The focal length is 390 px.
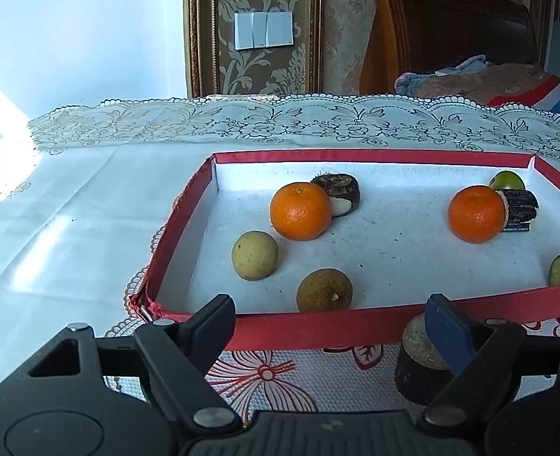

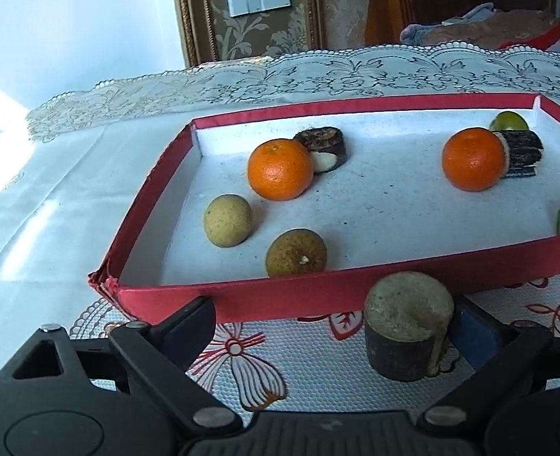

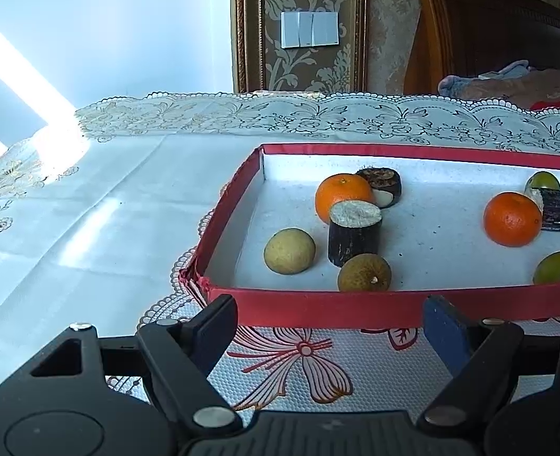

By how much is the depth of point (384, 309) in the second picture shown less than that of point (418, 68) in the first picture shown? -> 1.044 meters
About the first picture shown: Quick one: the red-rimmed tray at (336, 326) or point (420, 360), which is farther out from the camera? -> The red-rimmed tray at (336, 326)
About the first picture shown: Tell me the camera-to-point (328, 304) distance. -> Approx. 0.194 meters
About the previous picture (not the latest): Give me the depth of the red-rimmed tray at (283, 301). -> Approx. 0.168 meters
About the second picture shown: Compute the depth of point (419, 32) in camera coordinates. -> Approx. 1.032 meters
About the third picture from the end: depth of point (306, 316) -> Approx. 0.172 meters
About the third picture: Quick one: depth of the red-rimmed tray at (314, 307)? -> Approx. 0.190 meters
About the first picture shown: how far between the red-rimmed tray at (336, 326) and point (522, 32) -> Approx. 2.522 meters
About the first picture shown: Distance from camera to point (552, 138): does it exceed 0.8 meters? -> No
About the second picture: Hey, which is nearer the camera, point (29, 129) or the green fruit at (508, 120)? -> The green fruit at (508, 120)
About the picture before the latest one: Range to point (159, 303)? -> Approx. 0.166 meters
